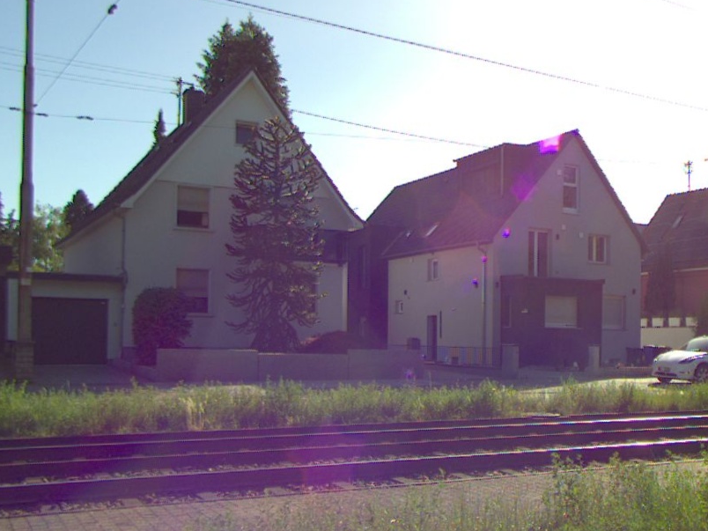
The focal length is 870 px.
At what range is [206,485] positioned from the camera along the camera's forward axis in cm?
863

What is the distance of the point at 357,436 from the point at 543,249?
2614 centimetres

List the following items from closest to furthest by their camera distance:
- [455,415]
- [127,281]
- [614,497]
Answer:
[614,497] < [455,415] < [127,281]

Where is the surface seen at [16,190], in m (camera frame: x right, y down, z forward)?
(-8.53, -1.79, 23.24)

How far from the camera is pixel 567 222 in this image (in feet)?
123

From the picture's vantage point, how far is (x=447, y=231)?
38876 millimetres

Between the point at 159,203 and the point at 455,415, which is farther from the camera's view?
the point at 159,203

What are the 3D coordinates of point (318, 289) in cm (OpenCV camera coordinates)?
(-123, 83, 3146)

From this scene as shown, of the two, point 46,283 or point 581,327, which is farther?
point 581,327

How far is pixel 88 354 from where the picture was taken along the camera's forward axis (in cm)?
2971

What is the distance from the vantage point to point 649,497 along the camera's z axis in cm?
547

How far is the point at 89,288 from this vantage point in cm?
2965

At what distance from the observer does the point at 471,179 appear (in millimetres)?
40801

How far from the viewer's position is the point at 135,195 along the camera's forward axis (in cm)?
2993

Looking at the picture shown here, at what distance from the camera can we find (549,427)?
46.6ft

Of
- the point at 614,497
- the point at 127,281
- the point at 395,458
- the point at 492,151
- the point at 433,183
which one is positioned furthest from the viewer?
the point at 433,183

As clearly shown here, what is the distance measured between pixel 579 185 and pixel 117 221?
1959cm

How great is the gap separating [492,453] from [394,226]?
33.7 meters

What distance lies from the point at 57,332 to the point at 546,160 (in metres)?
20.6

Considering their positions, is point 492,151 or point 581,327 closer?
point 581,327

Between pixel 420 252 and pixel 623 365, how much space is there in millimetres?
12672

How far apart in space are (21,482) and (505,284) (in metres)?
27.8

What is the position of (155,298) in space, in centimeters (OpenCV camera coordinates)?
(-578, 98, 2619)
